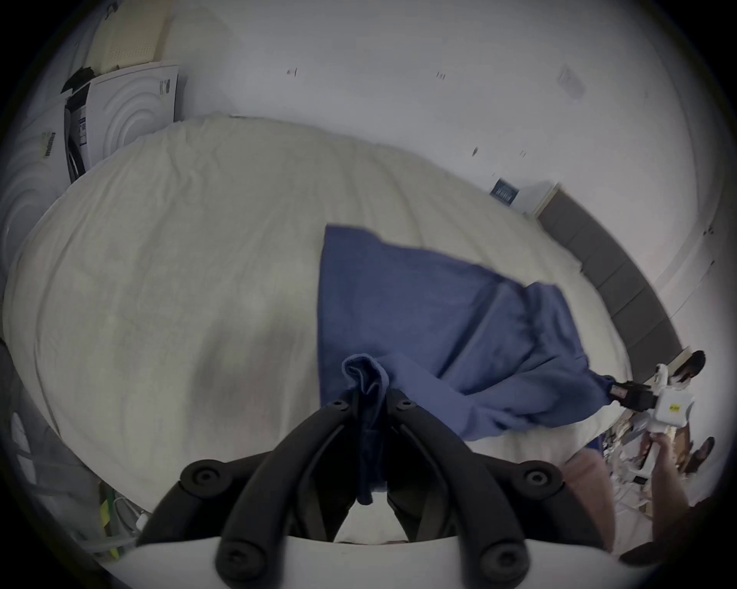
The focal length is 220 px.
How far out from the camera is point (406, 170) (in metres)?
0.63

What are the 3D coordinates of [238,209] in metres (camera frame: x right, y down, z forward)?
(-0.184, -0.122, 0.259)

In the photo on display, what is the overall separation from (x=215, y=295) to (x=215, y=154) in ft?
1.33

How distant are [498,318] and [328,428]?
0.30 metres

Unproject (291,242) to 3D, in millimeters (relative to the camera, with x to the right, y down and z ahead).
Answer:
(-95, -64, 252)

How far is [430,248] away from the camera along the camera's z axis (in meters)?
0.35

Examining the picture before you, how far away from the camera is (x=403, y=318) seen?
0.23m

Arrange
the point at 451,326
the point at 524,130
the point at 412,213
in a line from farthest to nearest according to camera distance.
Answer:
the point at 524,130 > the point at 412,213 > the point at 451,326

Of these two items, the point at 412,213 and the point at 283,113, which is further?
the point at 283,113

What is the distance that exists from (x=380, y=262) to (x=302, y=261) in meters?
0.10

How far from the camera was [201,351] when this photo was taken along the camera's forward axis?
0.15m

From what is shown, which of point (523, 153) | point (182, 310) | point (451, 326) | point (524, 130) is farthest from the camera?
point (523, 153)

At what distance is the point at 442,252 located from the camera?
0.36 m

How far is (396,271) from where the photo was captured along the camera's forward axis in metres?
0.27

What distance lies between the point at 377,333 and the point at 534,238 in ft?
3.04

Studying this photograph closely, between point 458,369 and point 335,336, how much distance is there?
13.2 centimetres

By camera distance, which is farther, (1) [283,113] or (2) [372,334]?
(1) [283,113]

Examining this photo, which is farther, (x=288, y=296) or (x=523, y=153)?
(x=523, y=153)

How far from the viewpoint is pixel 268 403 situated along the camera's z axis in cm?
14.7

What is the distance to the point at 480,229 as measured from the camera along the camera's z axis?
51.6cm

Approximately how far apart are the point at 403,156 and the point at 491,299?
756mm

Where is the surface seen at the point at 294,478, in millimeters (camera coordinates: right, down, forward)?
(-21, 51, 44)

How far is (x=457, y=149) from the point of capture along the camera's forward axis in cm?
89.3
